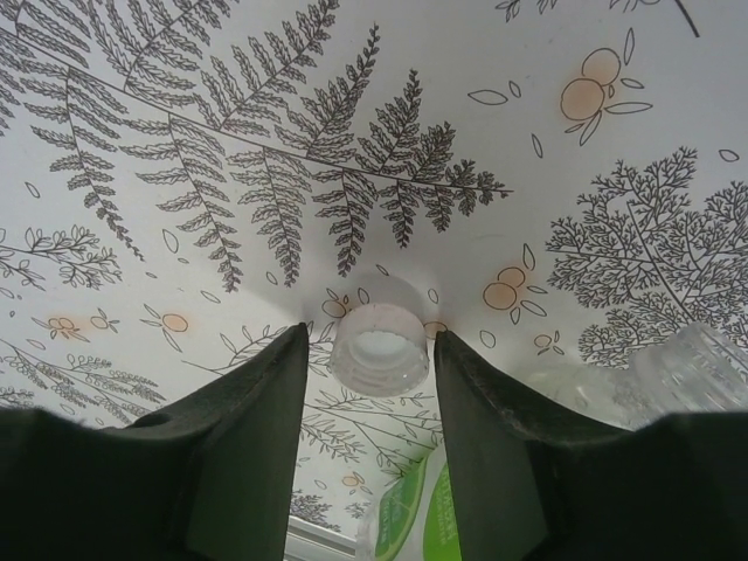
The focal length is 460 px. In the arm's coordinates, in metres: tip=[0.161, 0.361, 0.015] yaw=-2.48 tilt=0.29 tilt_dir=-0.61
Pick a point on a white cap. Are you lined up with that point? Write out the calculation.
White cap: at (378, 348)
Where the gripper would land: (370, 337)
Offset right in the image ~ 0.003 m
Offset up in the image ~ 0.000 m
Image right, in the arm's axes = (cos(yaw), sin(yaw)) = (cos(-2.48), sin(-2.48)) = (-0.789, -0.614)
Image up, in the arm's axes = (-sin(yaw), cos(yaw)) = (0.614, -0.789)
Move = offset right * image right + offset up * image up = 0.003 * (-0.789, -0.614) + 0.000 * (0.614, -0.789) = (-0.002, -0.002) m
New position = tip + move = (0.161, 0.361) + (-0.002, -0.002) = (0.159, 0.359) m
Distance to move = sqrt((-0.002)**2 + (-0.002)**2) = 0.003 m
Lined up (within 0.02 m)? 0.003 < 0.02, so yes
